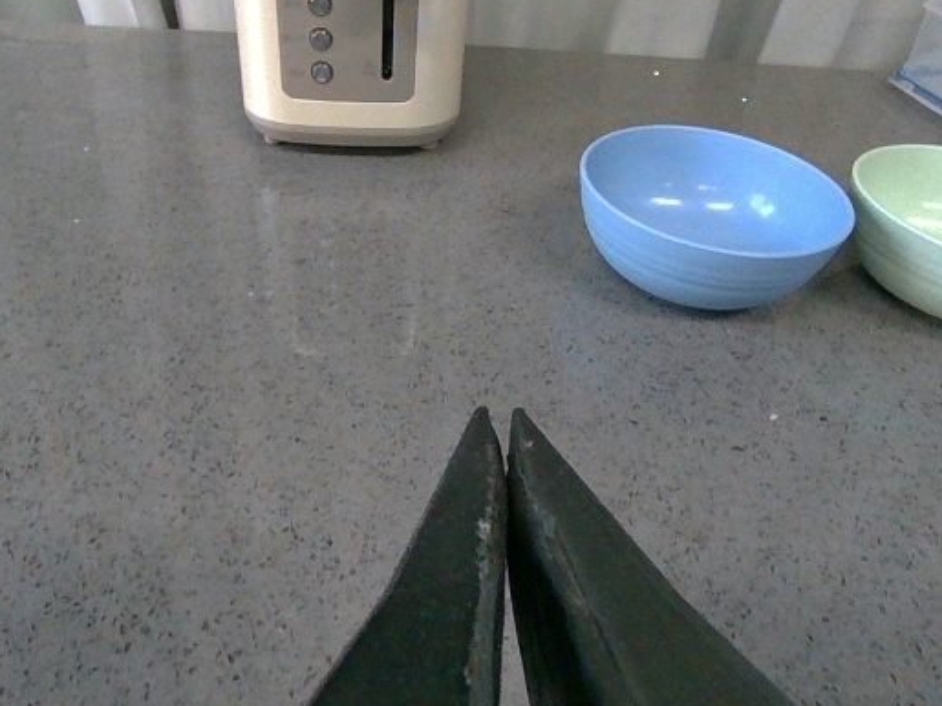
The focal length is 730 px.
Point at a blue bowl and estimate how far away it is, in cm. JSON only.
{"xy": [716, 220], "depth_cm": 41.6}
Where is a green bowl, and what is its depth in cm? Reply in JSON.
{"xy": [930, 202], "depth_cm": 42.2}
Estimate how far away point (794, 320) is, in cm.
37.1
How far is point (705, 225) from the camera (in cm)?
41.4
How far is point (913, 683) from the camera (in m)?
0.224
